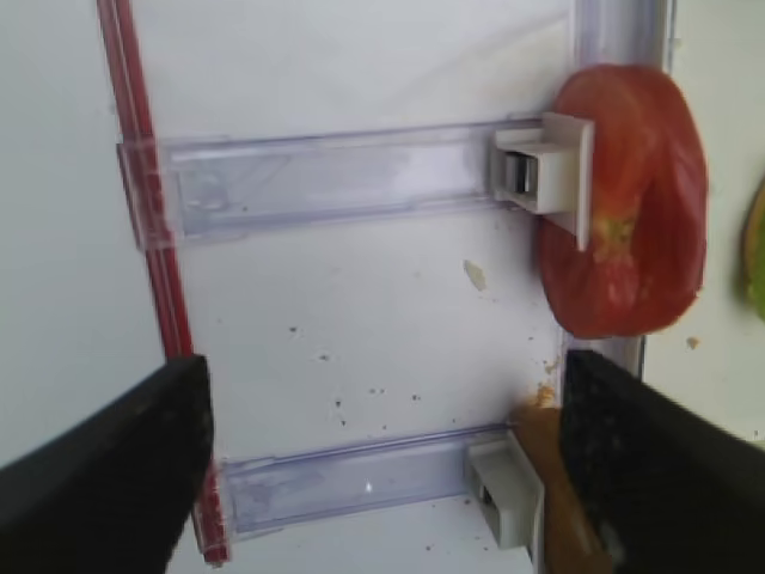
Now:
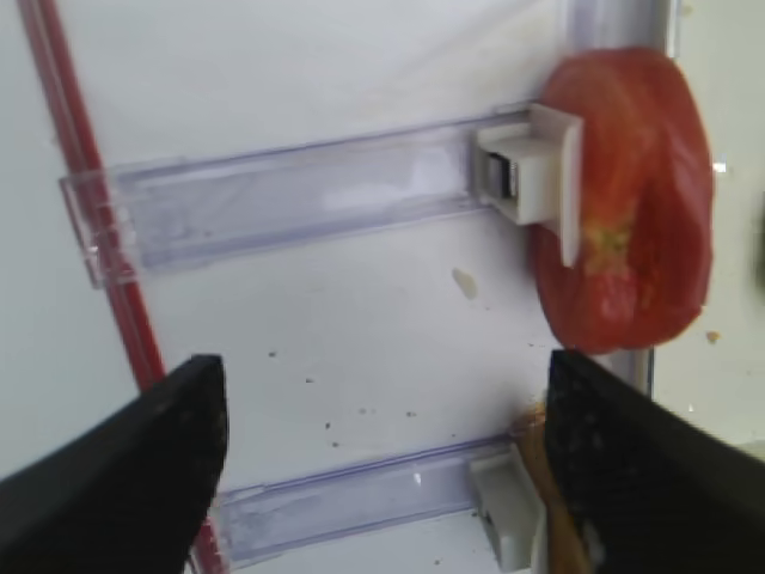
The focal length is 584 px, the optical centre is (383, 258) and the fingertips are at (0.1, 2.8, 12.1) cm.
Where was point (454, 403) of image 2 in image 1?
[458, 389]
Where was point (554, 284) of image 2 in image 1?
[557, 276]
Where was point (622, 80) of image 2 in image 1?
[629, 88]
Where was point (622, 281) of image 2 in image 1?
[626, 269]
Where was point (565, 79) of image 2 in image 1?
[577, 87]
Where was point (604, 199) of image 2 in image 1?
[611, 194]
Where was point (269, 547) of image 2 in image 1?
[271, 521]
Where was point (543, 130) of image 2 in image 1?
[556, 134]
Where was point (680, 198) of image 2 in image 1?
[679, 194]
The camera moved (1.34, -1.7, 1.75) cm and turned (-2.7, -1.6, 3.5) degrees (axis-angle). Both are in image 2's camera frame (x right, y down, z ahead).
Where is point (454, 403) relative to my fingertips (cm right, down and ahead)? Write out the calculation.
Same point in image 1: (458, 389)
Lens distortion: small
Corrected for the turn = (458, 389) rotated by (2.7, 1.6, -3.5) degrees = (481, 356)
Disparity in y = 356 - 403 = -47 px
Pixels from centre = 356 - 258 = 98 px
Depth = (focal length * move down - pixels from centre * move ahead) / disparity = (584 * (-1.7) - 98 * 1.75) / (-47) = (-992.8 - 171.5) / (-47) = -1164.3 / (-47) = 24.8 cm
Right of the camera = (x - centre x) * depth / focal length = (454 - 383) * 24.8 / 584 = 3.0 cm
Down from the camera = (y - centre y) * depth / focal length = (403 - 258) * 24.8 / 584 = 6.2 cm
Offset = (right, down, depth) - fingertips = (3.0, 6.2, 24.8) - (0.1, 2.8, 12.1) = (2.9, 3.4, 12.7) cm
Is that point where the fingertips would close? no
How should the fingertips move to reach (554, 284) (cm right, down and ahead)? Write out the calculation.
Same point in image 1: (557, 276)
Lens distortion: small
Corrected for the turn = (557, 276) rotated by (2.7, 1.6, -3.5) degrees = (575, 237)
Disparity in y = 237 - 284 = -47 px
Pixels from centre = 237 - 258 = -21 px
Depth = (focal length * move down - pixels from centre * move ahead) / disparity = (584 * (-1.7) - (-21) * 1.75) / (-47) = (-992.8 - (-36.75)) / (-47) = -956.05 / (-47) = 20.3 cm
Right of the camera = (x - centre x) * depth / focal length = (554 - 383) * 20.3 / 584 = 5.9 cm
Down from the camera = (y - centre y) * depth / focal length = (284 - 258) * 20.3 / 584 = 0.9 cm
Offset = (right, down, depth) - fingertips = (5.9, 0.9, 20.3) - (0.1, 2.8, 12.1) = (5.8, -1.9, 8.2) cm
Is that point where the fingertips would close? no
